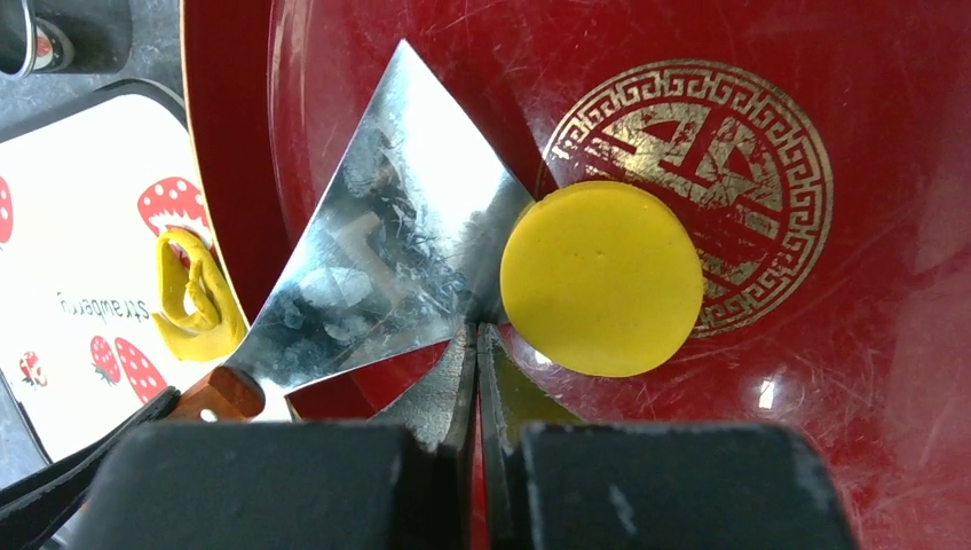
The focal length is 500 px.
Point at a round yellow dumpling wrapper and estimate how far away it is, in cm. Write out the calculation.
Pixel: (601, 281)
Opposite edges: (512, 233), (693, 323)
Apparent span = sqrt((693 - 512)^2 + (323 - 233)^2) = 202 px
Physical span ≈ 4.9 cm
Depth = focal length * physical span / apparent span = 500 * 4.9 / 202 = 12.1 cm
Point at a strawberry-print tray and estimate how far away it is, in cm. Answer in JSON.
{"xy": [99, 182], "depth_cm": 24.8}
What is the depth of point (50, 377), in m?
0.372
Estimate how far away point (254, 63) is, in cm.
16.6
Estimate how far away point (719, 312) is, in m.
0.126
